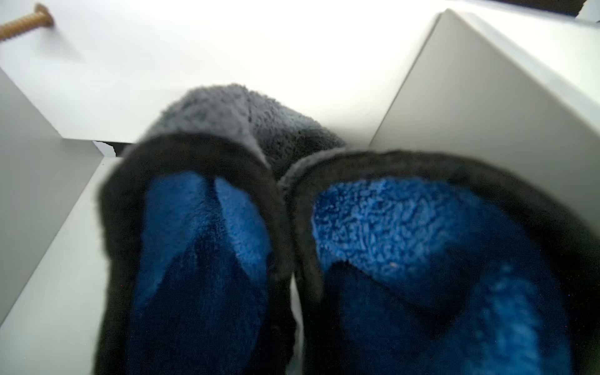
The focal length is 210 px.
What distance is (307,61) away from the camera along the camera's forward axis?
103mm

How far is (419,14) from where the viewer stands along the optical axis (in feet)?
0.301

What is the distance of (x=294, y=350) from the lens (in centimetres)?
6.4

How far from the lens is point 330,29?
0.310 feet

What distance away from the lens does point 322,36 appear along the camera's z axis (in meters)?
0.096

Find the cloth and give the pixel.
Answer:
(389, 227)

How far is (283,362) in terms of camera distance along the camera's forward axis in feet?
0.194

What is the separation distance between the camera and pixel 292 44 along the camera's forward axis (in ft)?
0.320

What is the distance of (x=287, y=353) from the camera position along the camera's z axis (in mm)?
62

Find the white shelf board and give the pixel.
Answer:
(194, 48)
